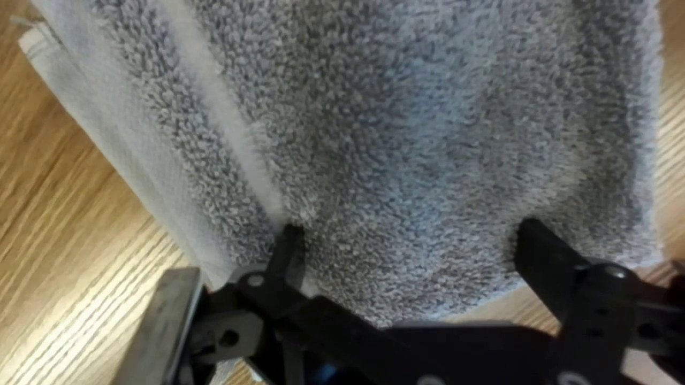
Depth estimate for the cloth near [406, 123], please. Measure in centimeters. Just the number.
14.0
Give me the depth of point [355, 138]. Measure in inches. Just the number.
5.5
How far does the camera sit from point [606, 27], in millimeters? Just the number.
130
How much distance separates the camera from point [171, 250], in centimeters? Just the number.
17.1
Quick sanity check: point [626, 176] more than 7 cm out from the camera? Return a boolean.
True
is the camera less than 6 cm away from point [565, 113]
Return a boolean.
False
